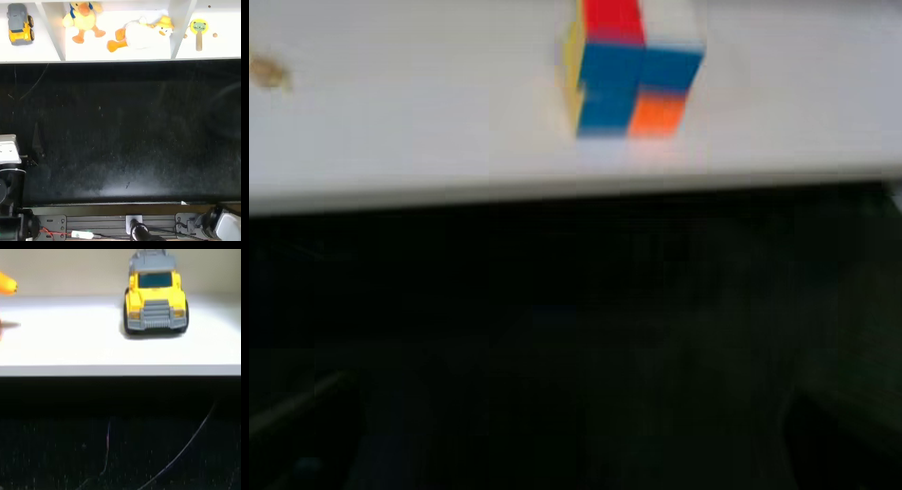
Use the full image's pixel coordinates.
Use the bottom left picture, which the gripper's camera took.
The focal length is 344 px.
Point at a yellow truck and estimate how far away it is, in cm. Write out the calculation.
Location: (155, 291)
Opposite edges: (125, 291), (182, 289)
Span in the image = sqrt((182 - 125)^2 + (291 - 289)^2) = 57 px
True span: about 5.5 cm
Depth = focal length * true span / span in the image = 344 * 5.5 / 57 = 33.2 cm
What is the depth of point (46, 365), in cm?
29.8
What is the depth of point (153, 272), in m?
0.321
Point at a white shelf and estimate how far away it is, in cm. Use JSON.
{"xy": [61, 343], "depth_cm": 33.1}
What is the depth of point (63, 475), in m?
0.325
